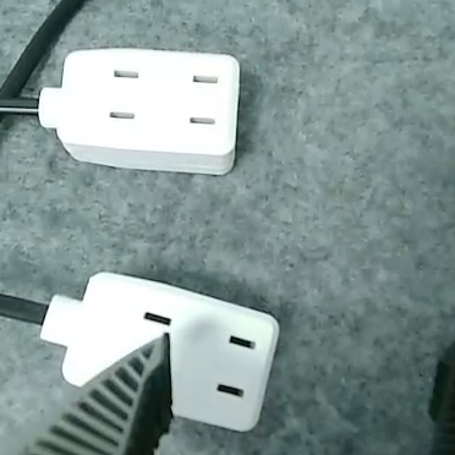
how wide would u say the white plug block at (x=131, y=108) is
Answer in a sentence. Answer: Edge to edge, the white plug block at (x=131, y=108) spans 1.3 inches.
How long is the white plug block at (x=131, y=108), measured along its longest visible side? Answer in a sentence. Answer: From one end to the other, the white plug block at (x=131, y=108) is roughly 2.2 inches.
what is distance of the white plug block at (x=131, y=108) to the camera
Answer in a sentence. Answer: The camera sees the white plug block at (x=131, y=108) at a depth of 5.9 inches.
